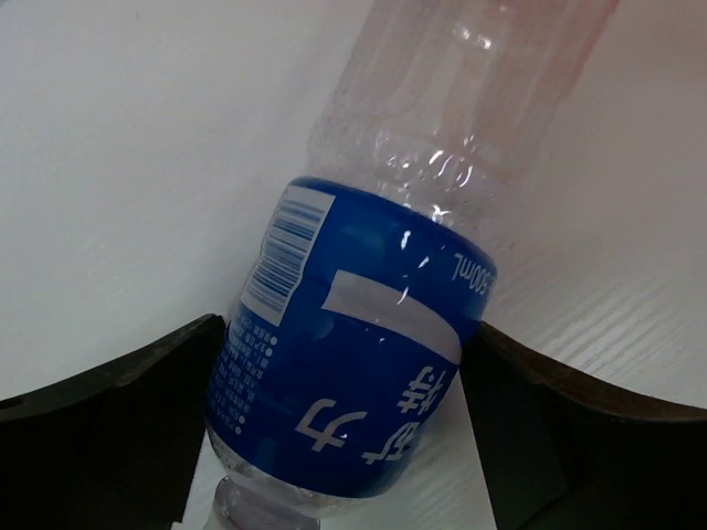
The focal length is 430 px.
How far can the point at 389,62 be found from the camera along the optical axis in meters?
0.148

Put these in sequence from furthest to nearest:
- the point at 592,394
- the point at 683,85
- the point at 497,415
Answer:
the point at 683,85
the point at 497,415
the point at 592,394

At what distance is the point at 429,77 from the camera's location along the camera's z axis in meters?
0.147

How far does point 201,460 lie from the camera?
0.148 metres

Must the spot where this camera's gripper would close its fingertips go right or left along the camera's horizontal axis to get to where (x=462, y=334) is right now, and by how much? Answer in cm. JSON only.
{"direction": "right", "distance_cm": 3.2}

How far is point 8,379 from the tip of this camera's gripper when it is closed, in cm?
11.8

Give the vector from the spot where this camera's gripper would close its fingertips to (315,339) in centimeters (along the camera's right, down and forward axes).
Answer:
(-0.3, -0.1, -5.5)

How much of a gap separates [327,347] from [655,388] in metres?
0.122

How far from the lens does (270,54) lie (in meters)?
0.148

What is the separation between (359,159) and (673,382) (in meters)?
0.131

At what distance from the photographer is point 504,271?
0.147 meters

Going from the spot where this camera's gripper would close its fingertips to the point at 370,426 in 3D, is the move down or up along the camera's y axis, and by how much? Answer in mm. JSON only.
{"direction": "down", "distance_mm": 19}

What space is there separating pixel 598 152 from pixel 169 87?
14.9 cm

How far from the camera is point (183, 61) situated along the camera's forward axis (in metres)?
0.149

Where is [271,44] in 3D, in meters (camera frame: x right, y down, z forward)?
(-0.029, -0.078, 0.148)

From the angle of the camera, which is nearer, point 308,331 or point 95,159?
point 308,331

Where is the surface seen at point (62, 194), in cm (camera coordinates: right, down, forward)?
(-10.3, -2.7, 14.9)

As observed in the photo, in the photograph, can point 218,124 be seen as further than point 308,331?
Yes

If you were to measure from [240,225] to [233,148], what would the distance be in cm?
2.7

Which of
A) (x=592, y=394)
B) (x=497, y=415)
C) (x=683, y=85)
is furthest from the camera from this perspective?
(x=683, y=85)

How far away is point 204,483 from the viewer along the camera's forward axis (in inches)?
5.83

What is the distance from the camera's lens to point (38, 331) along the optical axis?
149 mm

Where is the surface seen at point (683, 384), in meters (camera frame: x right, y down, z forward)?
(0.111, 0.039, 0.146)

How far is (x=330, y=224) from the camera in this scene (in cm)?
9.5

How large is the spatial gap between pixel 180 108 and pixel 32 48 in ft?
0.185

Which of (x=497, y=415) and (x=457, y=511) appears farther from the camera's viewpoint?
(x=457, y=511)

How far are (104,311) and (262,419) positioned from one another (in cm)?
8.6
